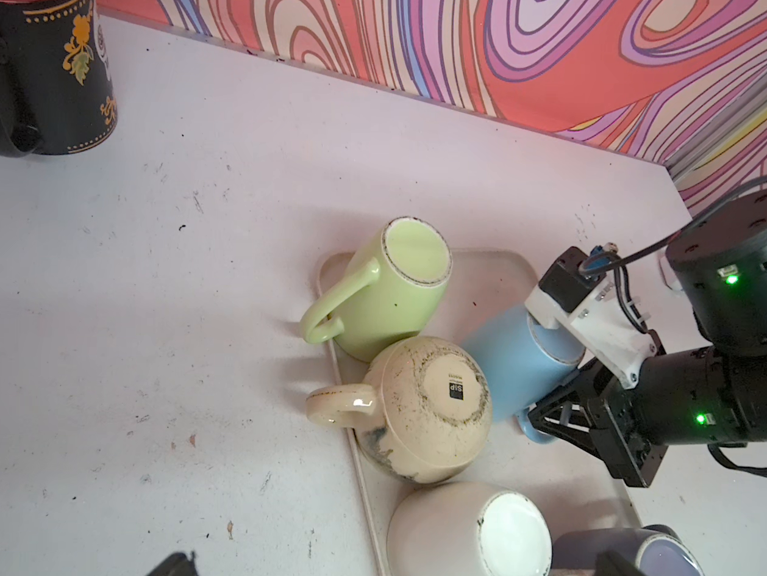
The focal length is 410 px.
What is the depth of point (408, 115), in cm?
53.2
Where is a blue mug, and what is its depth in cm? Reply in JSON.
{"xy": [525, 356], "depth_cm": 32.4}
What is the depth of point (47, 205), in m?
0.32
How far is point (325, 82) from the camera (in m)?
0.50
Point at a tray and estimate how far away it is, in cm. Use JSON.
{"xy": [578, 498], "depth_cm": 39.5}
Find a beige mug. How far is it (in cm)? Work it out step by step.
Position in the image: (416, 411)
Endpoints: (371, 459), (447, 342)
Size in pixels = √((447 - 371)² + (459 - 342)²) = 140 px
True size ≈ 9.4 cm
Distance = focal length × true size / size in pixels = 410 × 9.4 / 140 = 27.5 cm
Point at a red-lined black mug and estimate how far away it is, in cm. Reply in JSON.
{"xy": [17, 43], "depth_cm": 26.0}
